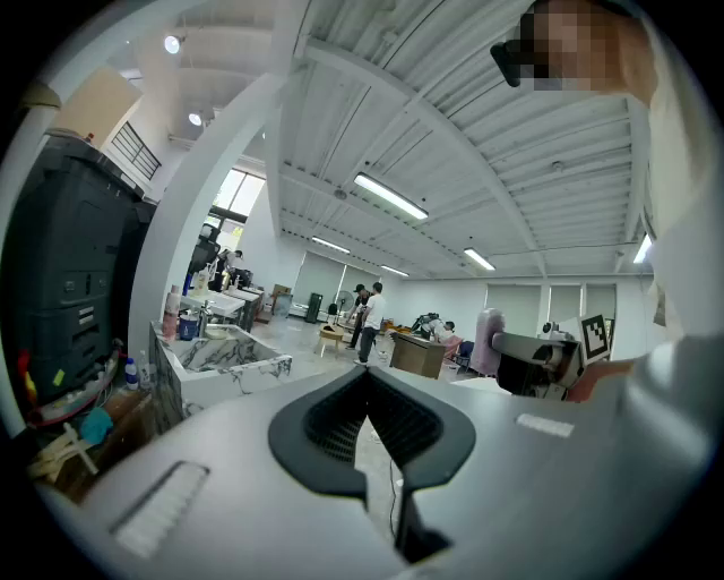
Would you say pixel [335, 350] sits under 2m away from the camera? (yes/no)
No
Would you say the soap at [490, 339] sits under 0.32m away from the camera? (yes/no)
Yes
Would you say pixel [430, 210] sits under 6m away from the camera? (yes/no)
Yes
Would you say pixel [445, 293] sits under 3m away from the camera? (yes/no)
No
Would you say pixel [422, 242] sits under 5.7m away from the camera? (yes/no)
Yes
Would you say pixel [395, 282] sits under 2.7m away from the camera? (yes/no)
No
